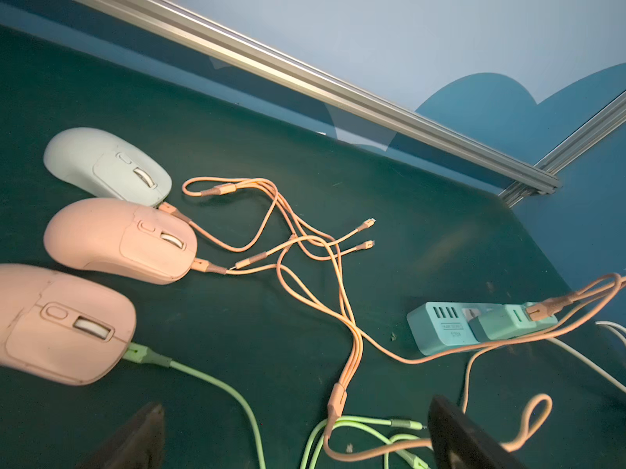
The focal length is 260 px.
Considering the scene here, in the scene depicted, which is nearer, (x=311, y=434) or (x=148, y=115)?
(x=311, y=434)

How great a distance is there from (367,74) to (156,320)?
1.525 feet

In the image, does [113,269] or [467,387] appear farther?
[467,387]

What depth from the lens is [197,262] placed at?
22.6 centimetres

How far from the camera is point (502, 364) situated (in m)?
0.34

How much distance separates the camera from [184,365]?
0.18 meters

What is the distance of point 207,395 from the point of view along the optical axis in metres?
0.18

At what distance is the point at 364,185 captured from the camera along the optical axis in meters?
0.45

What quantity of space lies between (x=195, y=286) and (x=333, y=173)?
27.7 cm

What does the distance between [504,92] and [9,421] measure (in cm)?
73.9

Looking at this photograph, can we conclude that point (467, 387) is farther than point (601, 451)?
No

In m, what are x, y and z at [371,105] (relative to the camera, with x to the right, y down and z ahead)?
(0.092, -0.193, 0.448)

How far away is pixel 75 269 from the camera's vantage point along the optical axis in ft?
0.61

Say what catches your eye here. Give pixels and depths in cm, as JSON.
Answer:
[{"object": "pale blue mouse", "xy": [103, 162], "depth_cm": 21.9}]

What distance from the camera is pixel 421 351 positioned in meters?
0.29

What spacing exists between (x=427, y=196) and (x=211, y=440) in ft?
1.65

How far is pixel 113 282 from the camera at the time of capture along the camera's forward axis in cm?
19.4

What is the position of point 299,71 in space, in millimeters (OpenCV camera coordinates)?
(-22, -220, 397)
